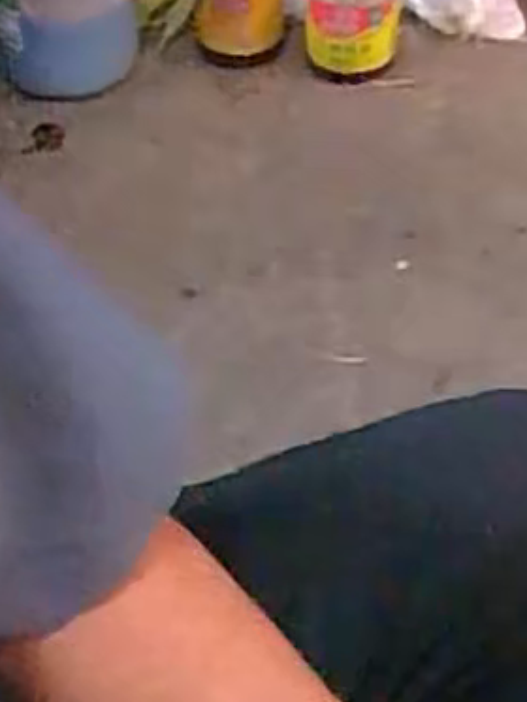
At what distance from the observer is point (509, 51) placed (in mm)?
1398

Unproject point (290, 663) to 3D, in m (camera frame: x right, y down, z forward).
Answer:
(0.009, 0.103, 0.388)

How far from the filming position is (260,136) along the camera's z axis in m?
1.285

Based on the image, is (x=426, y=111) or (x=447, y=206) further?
(x=426, y=111)

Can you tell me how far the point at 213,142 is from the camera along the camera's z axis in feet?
4.143

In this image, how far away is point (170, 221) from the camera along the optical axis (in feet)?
3.934

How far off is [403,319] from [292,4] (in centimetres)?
43.9

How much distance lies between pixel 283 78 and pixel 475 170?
0.276 metres

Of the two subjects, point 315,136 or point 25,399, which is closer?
point 25,399

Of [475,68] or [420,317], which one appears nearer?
[420,317]

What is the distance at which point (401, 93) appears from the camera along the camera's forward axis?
1345 mm

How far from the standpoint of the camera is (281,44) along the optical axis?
1.381 meters

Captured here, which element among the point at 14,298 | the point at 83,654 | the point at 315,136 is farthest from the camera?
the point at 315,136

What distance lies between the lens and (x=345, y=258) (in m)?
1.178

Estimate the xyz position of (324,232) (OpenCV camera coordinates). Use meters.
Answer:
(0.064, -0.125, 1.188)

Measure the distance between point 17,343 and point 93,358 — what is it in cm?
2.8

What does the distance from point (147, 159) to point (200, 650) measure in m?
0.906

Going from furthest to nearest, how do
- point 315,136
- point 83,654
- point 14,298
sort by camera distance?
point 315,136 → point 83,654 → point 14,298

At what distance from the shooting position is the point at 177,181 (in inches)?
47.95

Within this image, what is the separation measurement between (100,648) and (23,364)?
0.382 feet

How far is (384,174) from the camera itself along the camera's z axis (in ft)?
4.054

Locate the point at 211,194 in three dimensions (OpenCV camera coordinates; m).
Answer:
(-0.056, -0.169, 1.217)

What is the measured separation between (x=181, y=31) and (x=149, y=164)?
0.284 meters
